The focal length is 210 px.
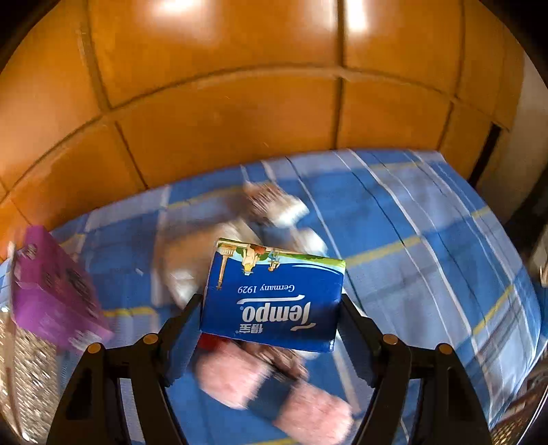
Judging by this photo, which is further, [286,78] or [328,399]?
[286,78]

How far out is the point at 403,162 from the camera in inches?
13.37

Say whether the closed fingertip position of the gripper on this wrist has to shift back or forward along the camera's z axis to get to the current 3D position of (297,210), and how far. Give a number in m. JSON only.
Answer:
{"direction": "forward", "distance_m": 0.095}

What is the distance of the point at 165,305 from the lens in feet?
0.649

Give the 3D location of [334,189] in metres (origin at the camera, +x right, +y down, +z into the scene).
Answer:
(0.094, -0.072, 0.291)

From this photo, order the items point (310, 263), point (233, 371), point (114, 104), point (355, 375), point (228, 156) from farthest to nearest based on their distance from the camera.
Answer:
point (228, 156)
point (114, 104)
point (355, 375)
point (233, 371)
point (310, 263)

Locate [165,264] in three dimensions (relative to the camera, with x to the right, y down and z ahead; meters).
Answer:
(-0.112, 0.026, 0.203)

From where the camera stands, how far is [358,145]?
383 millimetres

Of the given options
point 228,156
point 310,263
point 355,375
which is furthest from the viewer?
point 228,156

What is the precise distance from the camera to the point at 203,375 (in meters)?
0.131

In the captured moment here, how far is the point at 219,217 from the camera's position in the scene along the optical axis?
0.267 m

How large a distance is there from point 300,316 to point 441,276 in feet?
0.752

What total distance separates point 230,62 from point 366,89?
0.244 m

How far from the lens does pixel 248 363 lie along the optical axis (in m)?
0.134

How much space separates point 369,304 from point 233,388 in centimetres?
15.0

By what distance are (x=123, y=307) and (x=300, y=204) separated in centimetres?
23.8

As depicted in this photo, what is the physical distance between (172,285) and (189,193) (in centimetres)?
16.9

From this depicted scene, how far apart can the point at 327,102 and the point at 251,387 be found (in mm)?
404

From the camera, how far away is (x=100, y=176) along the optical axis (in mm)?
286

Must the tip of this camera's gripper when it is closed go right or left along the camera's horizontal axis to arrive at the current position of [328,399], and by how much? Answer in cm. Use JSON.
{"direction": "right", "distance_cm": 4.0}

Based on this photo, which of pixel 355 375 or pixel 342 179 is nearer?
pixel 355 375

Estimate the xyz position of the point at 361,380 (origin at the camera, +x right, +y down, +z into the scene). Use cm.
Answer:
(8.3, 12.7, 14.5)

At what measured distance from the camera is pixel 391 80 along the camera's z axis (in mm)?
267

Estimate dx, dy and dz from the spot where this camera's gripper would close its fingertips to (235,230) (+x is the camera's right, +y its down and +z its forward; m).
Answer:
(-0.037, -0.046, 0.088)

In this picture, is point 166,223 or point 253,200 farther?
point 166,223

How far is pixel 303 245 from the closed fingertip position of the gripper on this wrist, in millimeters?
70

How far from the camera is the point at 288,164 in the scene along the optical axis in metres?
0.331
